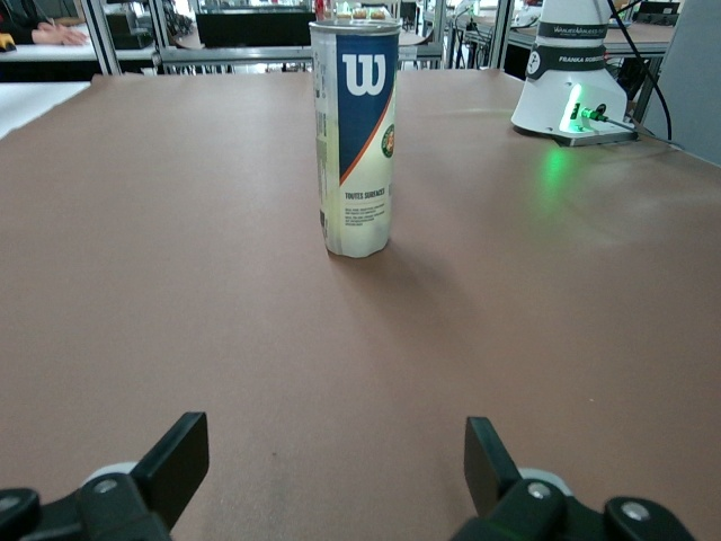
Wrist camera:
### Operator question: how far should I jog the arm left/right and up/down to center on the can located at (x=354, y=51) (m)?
0.002 right, then 0.221 up

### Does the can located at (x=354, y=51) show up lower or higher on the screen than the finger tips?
higher

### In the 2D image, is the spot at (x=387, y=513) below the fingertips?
yes

